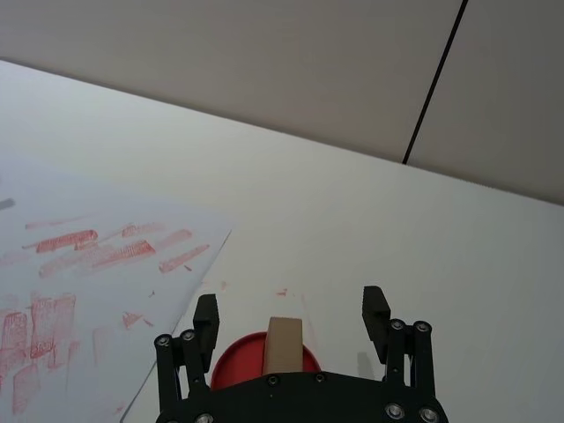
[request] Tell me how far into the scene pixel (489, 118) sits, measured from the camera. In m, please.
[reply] 0.374 meters, roughly.
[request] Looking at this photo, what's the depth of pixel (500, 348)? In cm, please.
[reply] Pixel (500, 348) sits about 24.8 centimeters away.
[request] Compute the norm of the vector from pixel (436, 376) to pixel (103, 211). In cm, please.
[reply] Close to 28.7 centimeters.
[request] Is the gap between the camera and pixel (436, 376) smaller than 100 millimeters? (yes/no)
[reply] No
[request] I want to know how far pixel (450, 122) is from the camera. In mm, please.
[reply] 386 millimeters from the camera.
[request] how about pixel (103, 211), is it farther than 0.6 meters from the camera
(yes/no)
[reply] No
